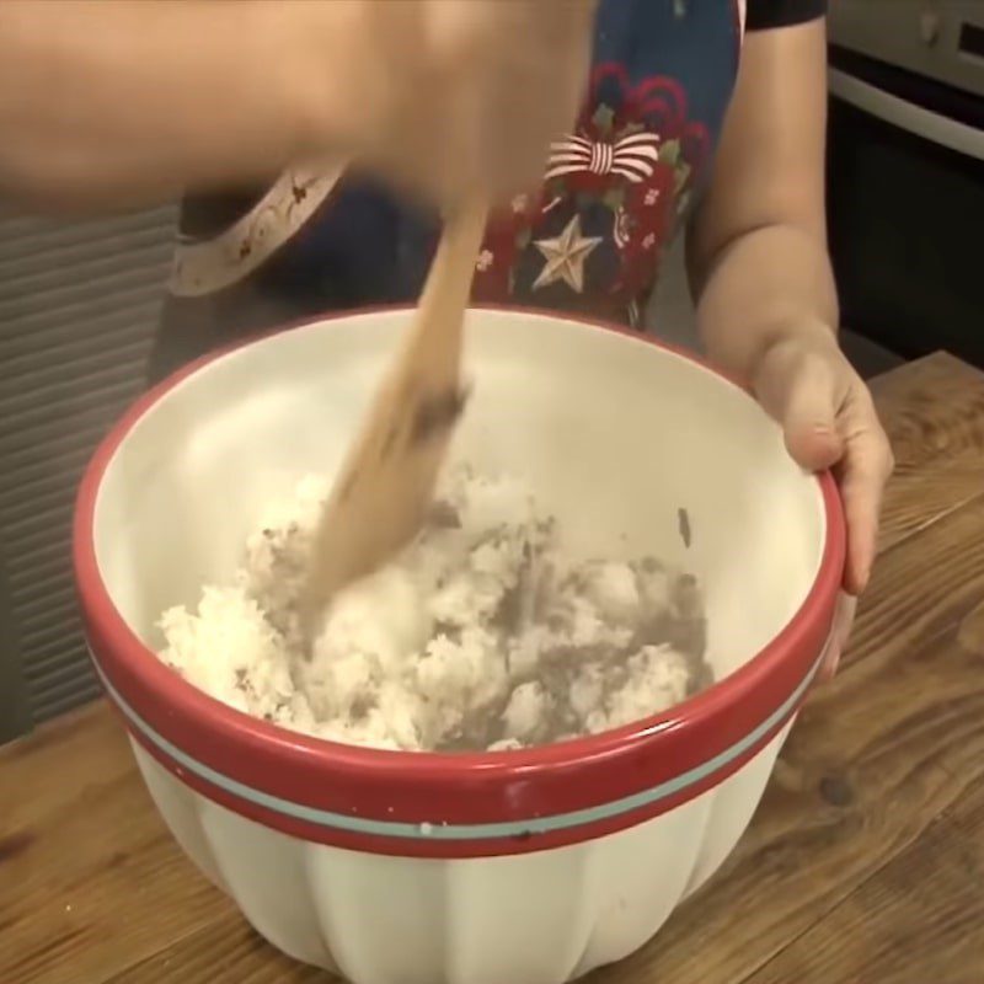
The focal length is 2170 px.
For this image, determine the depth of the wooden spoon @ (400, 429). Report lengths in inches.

about 34.8 inches

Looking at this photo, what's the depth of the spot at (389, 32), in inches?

about 27.5 inches

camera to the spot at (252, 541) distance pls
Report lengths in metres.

about 0.963 metres

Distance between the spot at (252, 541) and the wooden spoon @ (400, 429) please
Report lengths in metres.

about 0.115 metres

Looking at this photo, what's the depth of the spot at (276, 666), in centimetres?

about 91.3 centimetres

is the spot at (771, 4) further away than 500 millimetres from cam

yes

